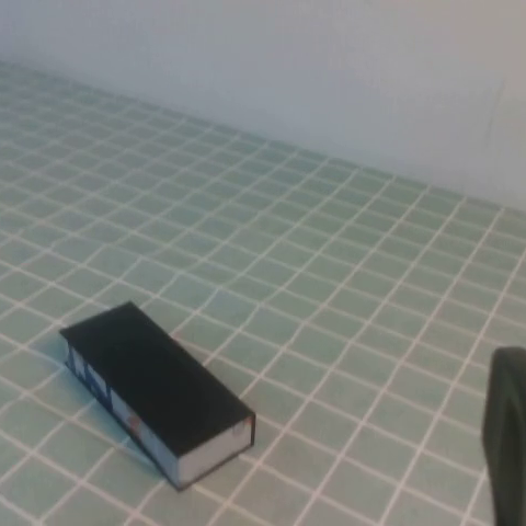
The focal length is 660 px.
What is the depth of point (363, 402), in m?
0.568
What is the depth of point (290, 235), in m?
0.776
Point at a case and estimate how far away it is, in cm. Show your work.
Pixel: (156, 389)
Edge pixels: (118, 421), (191, 356)
Apparent size = √((191 − 118)² + (421 − 356)²) = 98 px
True size ≈ 7.4 cm
Distance = focal length × true size / apparent size = 660 × 7.4 / 98 = 49.8 cm
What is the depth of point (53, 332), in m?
0.610
